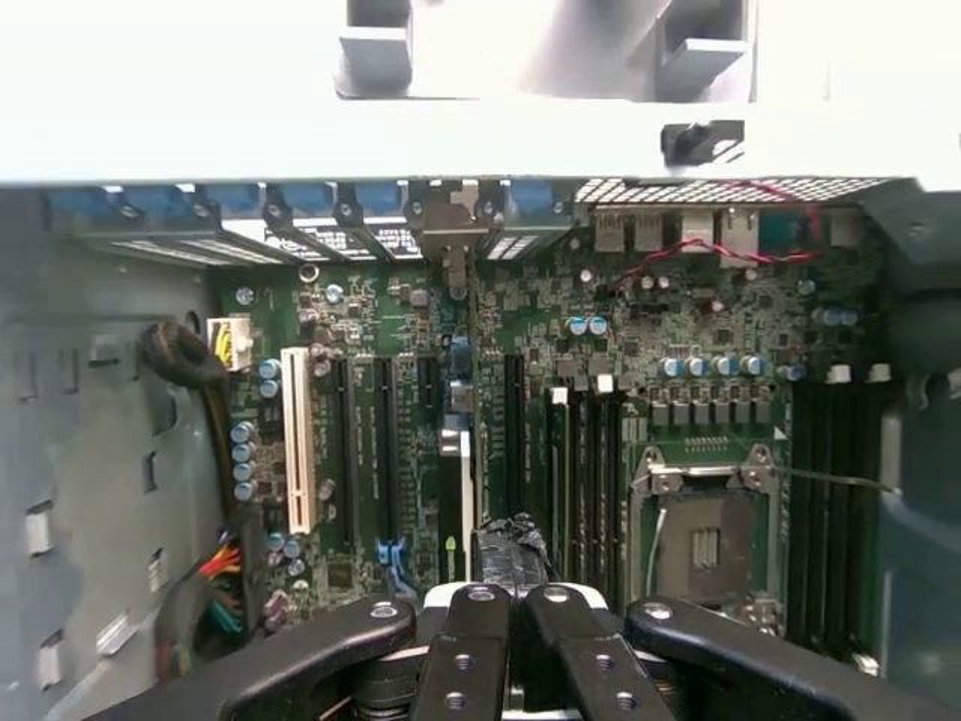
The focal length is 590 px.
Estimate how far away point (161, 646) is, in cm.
21.8
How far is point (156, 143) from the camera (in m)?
0.13
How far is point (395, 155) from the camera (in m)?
0.13
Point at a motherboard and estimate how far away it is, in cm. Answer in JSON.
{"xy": [608, 376], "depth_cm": 26.9}
